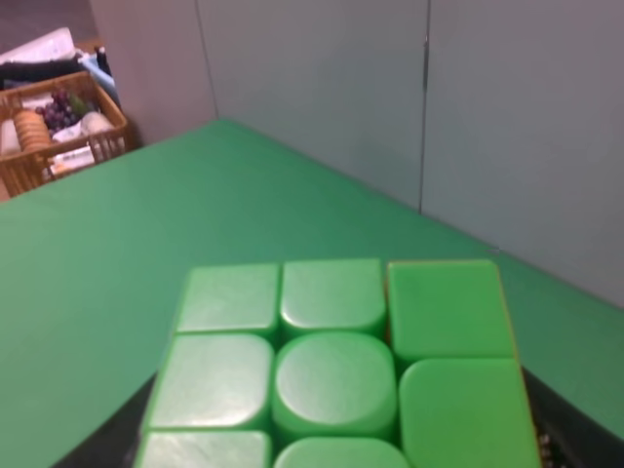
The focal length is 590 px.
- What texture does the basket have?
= A woven texture
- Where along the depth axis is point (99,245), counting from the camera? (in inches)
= 23.1
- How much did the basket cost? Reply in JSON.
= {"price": null, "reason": "can't tell from the photo"}
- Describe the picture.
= A green block-like object with a grid of raised shapes is seen close up above a green surface, with grey panels behind and a basket of assorted items at the upper left.
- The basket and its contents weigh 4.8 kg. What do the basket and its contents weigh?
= 4.8 kg
